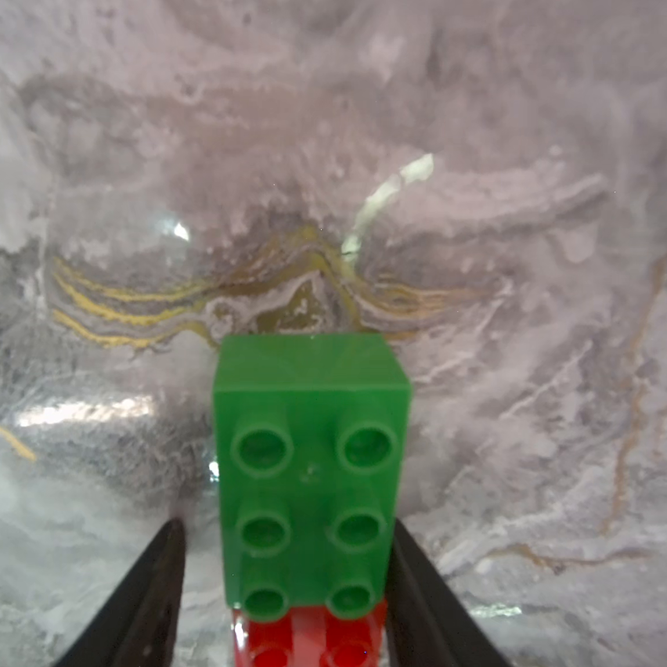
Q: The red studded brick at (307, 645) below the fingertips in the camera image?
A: yes
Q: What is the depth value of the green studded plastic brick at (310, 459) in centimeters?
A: 6.5cm
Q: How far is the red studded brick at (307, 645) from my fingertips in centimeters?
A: 2.0cm
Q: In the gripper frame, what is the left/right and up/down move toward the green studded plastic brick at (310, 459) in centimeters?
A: 0.5cm to the right, 3.9cm up
